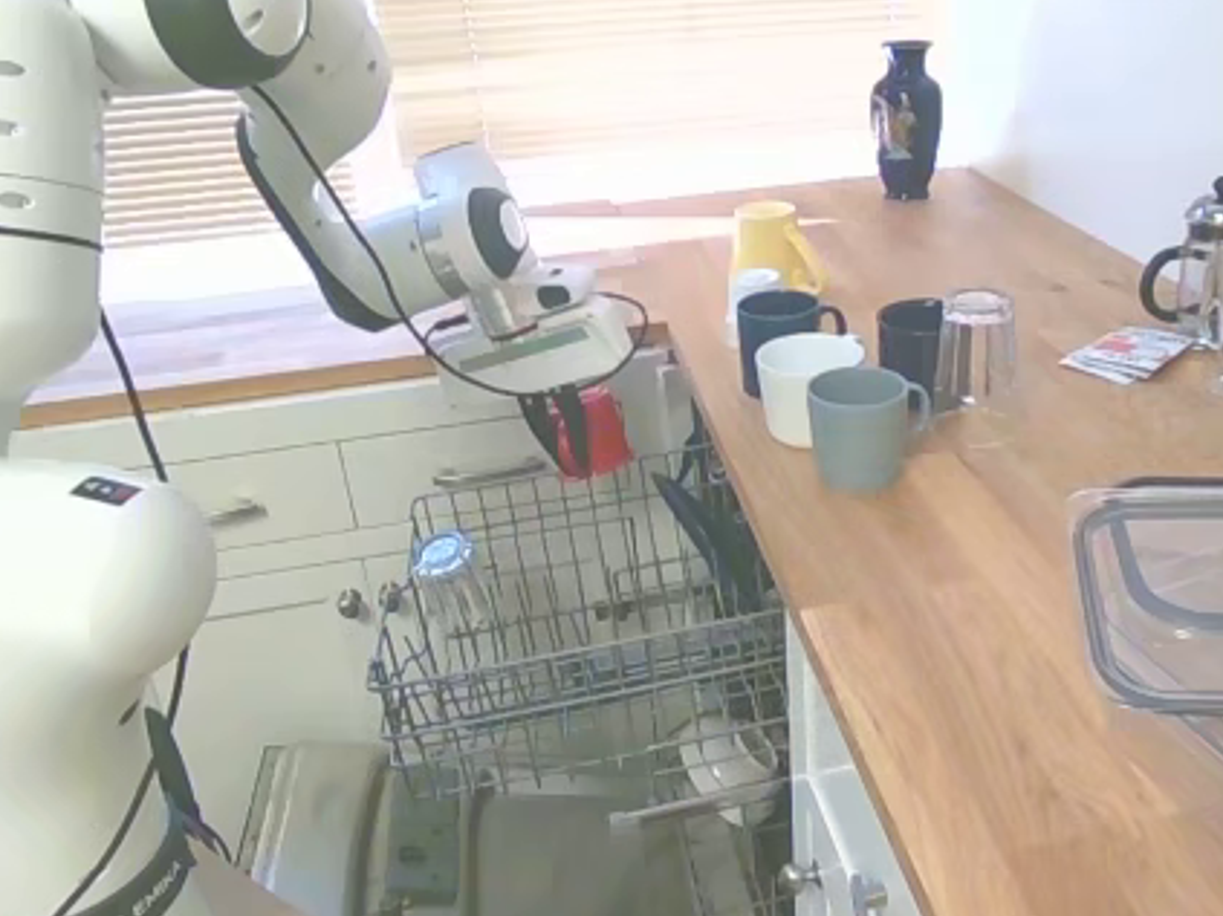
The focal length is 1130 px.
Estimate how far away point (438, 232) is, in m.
0.978
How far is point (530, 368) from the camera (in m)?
1.137
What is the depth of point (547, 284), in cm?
108.8
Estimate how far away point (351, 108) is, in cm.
79.8
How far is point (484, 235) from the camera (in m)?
0.983
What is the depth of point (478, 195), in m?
0.994
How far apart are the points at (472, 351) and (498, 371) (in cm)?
3.3
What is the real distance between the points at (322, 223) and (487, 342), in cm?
24.5
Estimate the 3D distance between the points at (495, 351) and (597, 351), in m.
0.106
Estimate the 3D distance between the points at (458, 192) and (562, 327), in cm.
18.5
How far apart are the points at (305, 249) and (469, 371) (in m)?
0.248
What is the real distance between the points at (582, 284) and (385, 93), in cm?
32.9
